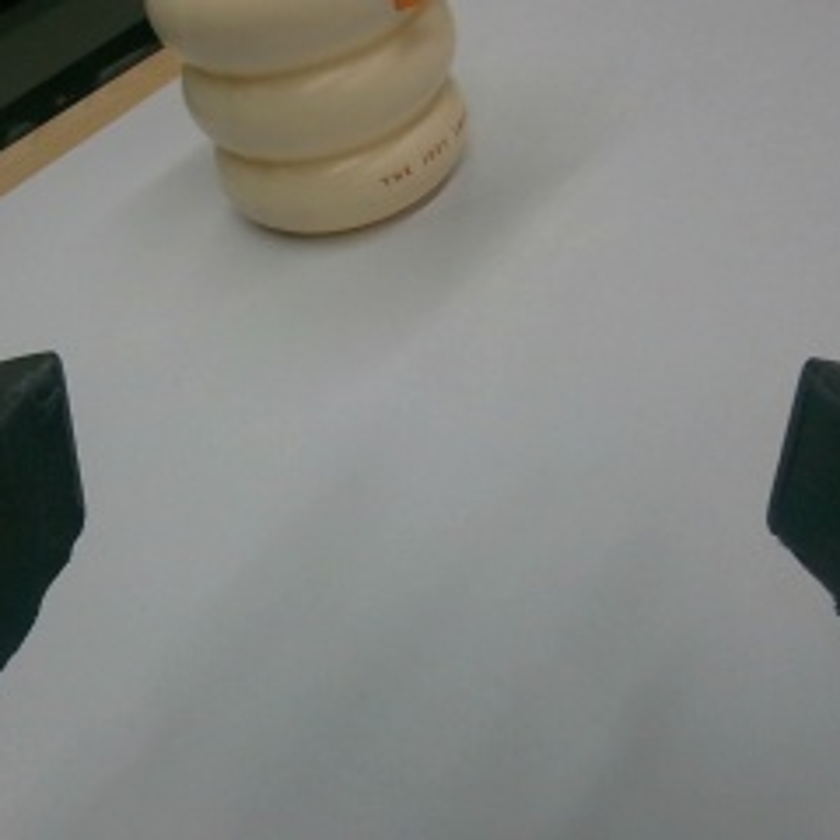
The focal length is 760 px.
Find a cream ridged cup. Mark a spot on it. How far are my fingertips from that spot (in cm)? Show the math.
Where the fingertips would meet: pixel (438, 434), depth ≈ 11.2 cm
Cream ridged cup: pixel (323, 92), depth ≈ 24.8 cm
Forward = object depth − fingertip depth = 24.8 − 11.2 = 13.6 cm
Right of the fingertips ≈ -2.5 cm
Down from the fingertips ≈ -10.9 cm
Distance = √(forward² + right² + down²) = √(13.6² + (-2.5)² + (-10.9)²) = 17.6 cm
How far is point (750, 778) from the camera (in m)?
0.148
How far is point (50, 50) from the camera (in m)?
1.613
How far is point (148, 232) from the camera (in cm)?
33.0
